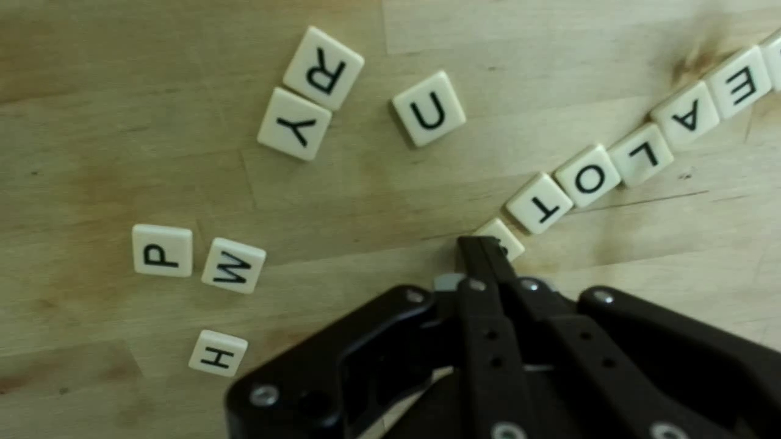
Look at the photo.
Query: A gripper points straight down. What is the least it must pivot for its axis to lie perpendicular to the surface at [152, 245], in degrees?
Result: 2
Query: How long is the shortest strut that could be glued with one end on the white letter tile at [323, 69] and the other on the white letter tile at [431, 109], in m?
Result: 0.014
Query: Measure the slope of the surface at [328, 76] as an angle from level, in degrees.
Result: 1
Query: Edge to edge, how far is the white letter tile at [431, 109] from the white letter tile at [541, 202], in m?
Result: 0.036
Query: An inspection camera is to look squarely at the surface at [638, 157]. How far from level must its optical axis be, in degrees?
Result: 88
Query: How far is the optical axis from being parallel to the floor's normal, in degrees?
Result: 29
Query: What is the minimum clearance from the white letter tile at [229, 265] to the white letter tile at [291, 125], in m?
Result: 0.039
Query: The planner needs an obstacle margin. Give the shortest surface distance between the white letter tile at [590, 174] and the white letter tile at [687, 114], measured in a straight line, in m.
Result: 0.018
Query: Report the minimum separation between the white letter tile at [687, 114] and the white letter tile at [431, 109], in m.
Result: 0.066
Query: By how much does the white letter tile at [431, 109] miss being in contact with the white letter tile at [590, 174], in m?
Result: 0.041
